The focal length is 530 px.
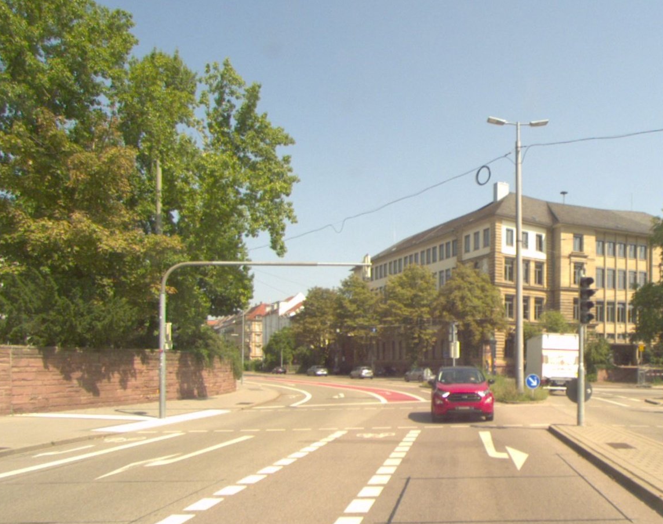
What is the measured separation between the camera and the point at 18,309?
787 inches

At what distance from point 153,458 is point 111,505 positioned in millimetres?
4138

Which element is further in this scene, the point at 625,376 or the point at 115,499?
the point at 625,376

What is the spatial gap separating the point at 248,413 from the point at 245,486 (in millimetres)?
14084

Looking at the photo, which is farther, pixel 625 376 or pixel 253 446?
pixel 625 376

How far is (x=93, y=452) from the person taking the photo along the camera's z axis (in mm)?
12319

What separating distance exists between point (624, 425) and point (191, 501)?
38.7 feet

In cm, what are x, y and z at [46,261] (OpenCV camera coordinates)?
(-1186, 33, 2697)

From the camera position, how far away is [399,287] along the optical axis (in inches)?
2638

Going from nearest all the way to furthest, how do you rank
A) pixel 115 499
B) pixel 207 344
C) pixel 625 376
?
pixel 115 499 < pixel 207 344 < pixel 625 376

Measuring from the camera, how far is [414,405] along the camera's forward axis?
2194cm

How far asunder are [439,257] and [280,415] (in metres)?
57.1

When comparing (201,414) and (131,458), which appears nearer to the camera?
(131,458)

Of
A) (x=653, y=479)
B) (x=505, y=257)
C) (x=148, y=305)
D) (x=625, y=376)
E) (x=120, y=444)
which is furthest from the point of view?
(x=505, y=257)

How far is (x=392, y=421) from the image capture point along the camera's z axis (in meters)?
15.9

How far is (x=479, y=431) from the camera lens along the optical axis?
42.3 ft

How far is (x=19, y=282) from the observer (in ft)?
68.3

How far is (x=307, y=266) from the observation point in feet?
66.0

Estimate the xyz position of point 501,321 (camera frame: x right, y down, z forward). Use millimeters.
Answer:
(18188, 5953, 53844)

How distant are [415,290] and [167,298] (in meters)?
45.8

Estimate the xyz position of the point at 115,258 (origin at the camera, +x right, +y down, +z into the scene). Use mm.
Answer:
(-7759, 128, 22818)

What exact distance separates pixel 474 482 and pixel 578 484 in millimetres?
1516

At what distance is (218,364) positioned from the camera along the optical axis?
31.1m
